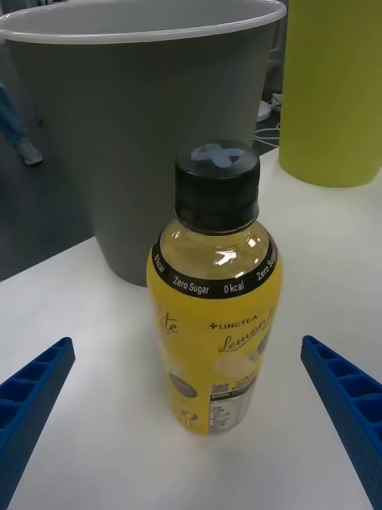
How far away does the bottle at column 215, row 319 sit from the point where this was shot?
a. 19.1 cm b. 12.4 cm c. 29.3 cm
b.
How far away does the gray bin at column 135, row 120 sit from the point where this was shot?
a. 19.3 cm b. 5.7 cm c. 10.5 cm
a.
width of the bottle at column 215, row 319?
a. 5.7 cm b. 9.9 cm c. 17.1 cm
a.
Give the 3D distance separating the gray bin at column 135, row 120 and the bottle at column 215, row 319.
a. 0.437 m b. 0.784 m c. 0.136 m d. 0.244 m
c.
